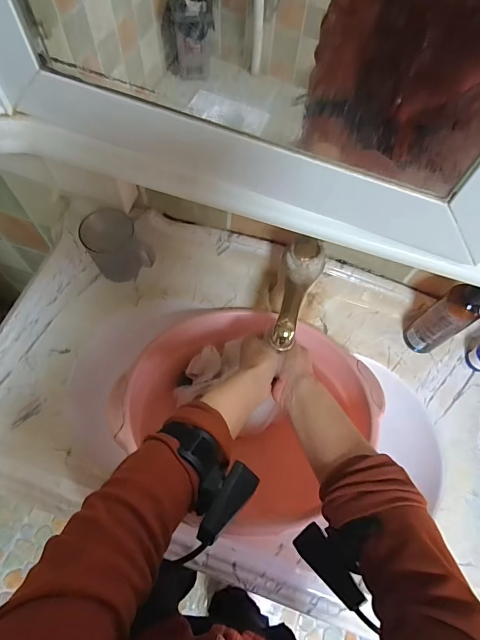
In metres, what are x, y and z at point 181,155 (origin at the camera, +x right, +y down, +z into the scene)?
(-0.059, -0.168, 0.395)

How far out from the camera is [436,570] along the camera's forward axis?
26.4 centimetres

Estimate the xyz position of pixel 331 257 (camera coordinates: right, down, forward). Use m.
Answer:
(0.148, -0.101, 0.629)

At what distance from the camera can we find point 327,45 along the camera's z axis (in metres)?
0.56

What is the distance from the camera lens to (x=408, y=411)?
615 mm

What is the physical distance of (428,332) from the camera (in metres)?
0.58

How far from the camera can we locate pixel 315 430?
1.313ft

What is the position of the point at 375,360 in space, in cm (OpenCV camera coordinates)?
(22.1, 6.6, 63.1)

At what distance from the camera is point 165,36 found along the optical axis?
1875mm

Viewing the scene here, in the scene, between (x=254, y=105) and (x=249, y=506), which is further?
(x=254, y=105)

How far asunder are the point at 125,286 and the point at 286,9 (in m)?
1.93

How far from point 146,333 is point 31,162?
30.4 centimetres

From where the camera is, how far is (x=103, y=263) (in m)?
0.63

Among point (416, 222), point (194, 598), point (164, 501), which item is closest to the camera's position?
point (164, 501)

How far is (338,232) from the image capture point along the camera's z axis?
0.38 metres

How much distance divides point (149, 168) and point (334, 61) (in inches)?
14.04

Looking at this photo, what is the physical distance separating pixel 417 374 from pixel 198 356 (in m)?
0.35

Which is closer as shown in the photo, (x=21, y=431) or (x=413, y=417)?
(x=21, y=431)

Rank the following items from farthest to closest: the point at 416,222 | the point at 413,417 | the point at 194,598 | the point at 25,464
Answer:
the point at 194,598, the point at 413,417, the point at 25,464, the point at 416,222

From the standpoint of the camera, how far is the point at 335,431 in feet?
1.27

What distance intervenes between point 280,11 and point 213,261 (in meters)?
1.85

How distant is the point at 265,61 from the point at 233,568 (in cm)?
227.6

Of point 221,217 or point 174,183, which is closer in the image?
point 174,183
